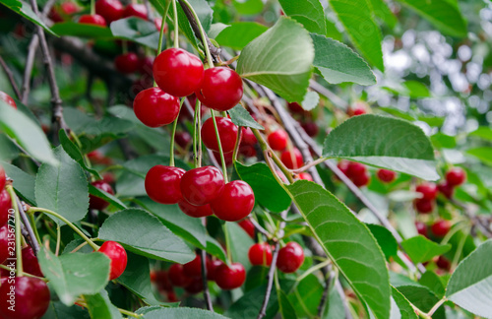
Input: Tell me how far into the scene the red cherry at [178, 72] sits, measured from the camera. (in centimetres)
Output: 24.6
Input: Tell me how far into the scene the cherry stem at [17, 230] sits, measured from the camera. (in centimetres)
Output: 23.1
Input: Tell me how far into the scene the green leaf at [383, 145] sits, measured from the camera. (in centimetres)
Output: 30.7
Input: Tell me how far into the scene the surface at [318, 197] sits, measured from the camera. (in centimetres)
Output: 26.8
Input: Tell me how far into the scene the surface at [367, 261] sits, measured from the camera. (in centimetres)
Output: 25.0
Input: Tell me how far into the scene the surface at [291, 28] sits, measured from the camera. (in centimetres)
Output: 24.2
